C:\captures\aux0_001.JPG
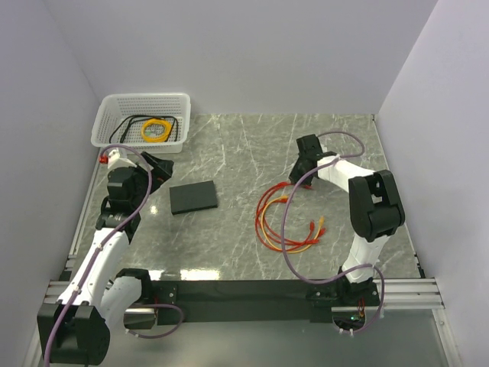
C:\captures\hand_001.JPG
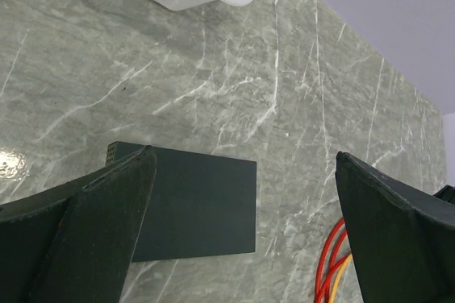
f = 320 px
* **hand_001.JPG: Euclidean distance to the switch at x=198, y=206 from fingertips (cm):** 17.9
